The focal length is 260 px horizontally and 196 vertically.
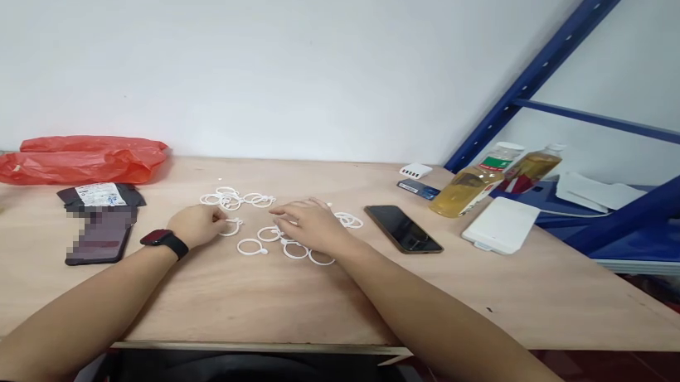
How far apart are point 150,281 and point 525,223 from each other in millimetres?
687

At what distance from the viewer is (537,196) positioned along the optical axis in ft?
3.452

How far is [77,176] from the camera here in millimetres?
391

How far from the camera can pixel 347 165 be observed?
0.796m

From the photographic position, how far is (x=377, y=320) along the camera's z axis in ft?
1.203

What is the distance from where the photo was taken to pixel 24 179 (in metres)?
0.358

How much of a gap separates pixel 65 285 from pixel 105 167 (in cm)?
32.5

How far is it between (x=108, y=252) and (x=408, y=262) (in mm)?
493

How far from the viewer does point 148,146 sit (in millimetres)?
536

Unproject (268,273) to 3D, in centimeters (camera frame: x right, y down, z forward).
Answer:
(-10.4, 16.7, 37.8)

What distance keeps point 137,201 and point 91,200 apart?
89 mm

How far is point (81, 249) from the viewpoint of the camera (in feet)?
0.946

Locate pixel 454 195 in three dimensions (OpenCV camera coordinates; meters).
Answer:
(0.217, 0.013, 0.669)

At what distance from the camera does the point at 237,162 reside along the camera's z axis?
0.687 m

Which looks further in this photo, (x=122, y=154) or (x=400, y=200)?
(x=400, y=200)

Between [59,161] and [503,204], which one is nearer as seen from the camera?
[59,161]

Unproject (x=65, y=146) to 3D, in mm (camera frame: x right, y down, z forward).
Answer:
(-670, -158, 453)

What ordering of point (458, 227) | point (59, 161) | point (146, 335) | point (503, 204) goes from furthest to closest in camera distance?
1. point (503, 204)
2. point (458, 227)
3. point (59, 161)
4. point (146, 335)

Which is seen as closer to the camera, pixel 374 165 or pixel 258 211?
pixel 258 211

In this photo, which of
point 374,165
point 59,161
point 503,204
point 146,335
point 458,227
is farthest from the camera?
point 374,165

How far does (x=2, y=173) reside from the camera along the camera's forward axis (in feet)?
1.103

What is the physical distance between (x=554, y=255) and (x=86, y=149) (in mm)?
1044

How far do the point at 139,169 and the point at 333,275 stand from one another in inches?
19.88
